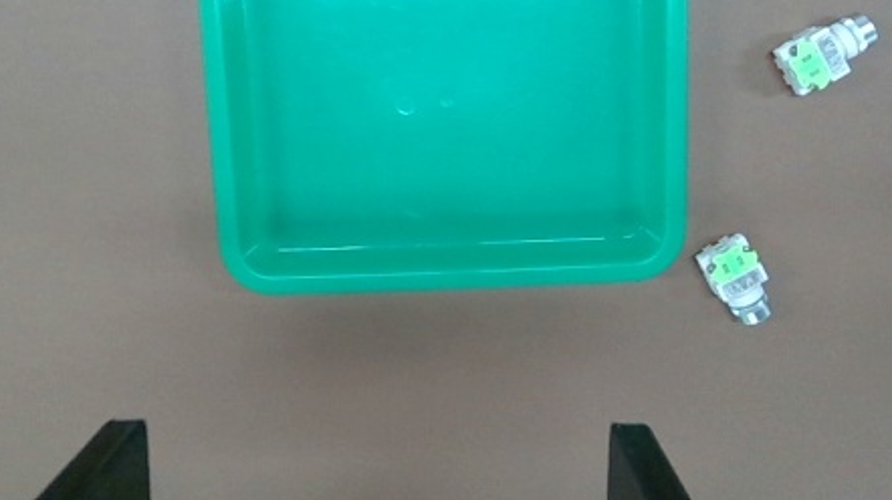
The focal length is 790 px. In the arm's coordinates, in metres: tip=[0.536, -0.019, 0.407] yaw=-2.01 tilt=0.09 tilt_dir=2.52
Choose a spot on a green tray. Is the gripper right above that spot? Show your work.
Green tray: pixel (449, 91)
Spot straight below the gripper: (425, 131)
Gap right in the picture ≈ 0.018 m
Gap up in the picture ≈ 0.030 m
Picture right, in the arm's axes = (cos(yaw), sin(yaw)) = (cos(-2.01), sin(-2.01)) = (-0.425, -0.905)
Picture up, in the arm's axes = (-sin(yaw), cos(yaw)) = (0.905, -0.425)
Move = gap right × picture right + gap up × picture up = 0.018 × (-0.425, -0.905) + 0.030 × (0.905, -0.425) = (0.020, -0.029) m
Target = tip + move = (0.536, -0.019) + (0.020, -0.029) = (0.556, -0.048) m
Distance to move = √(0.020² + (-0.029)²) = 0.035 m
Lined up (within 0.02 m)? 0.035 ≥ 0.02, so no
